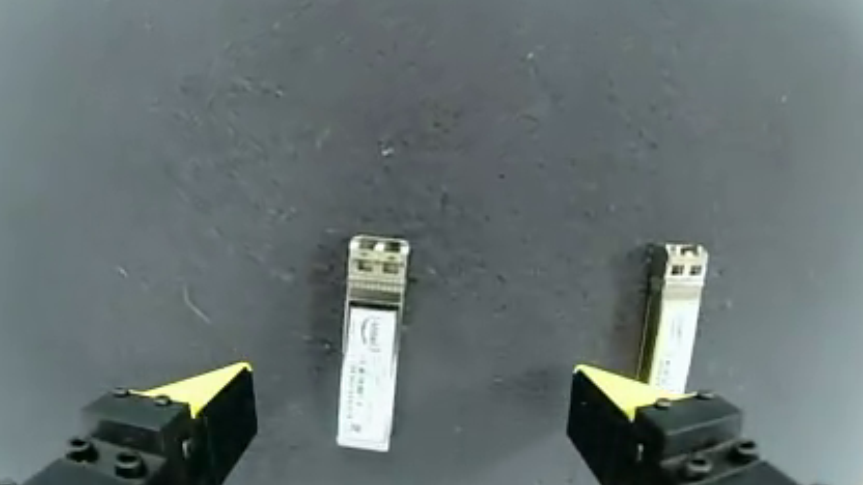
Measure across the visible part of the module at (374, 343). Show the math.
Real span: about 1.4 cm
Edges: (343, 341), (399, 346)
Span in the image = sqrt((399 - 343)^2 + (346 - 341)^2) = 56 px
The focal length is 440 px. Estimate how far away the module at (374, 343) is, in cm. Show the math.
Distance from the camera = focal length * real span / span in the image = 440 * 1.4 / 56 = 11.0 cm
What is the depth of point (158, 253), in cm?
11.0
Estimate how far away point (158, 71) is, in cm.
11.4
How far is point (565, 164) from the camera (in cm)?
10.9
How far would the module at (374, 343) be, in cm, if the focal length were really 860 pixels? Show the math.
Distance from the camera = focal length * real span / span in the image = 860 * 1.4 / 56 = 21.5 cm
